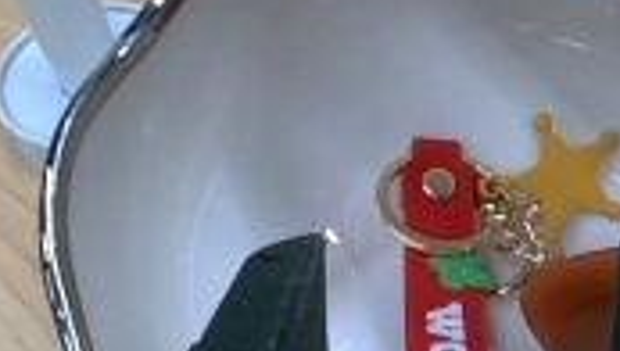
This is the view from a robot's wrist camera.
1. Give the depth of the point at [560, 205] relative to the camera. A rough figure will do.
around 17cm
2. Give me the depth of the point at [489, 316]. A rough figure will do.
around 16cm
3. Okay, how far behind the point at [98, 105] does the point at [360, 306] sit? A rough figure will do.
around 4cm
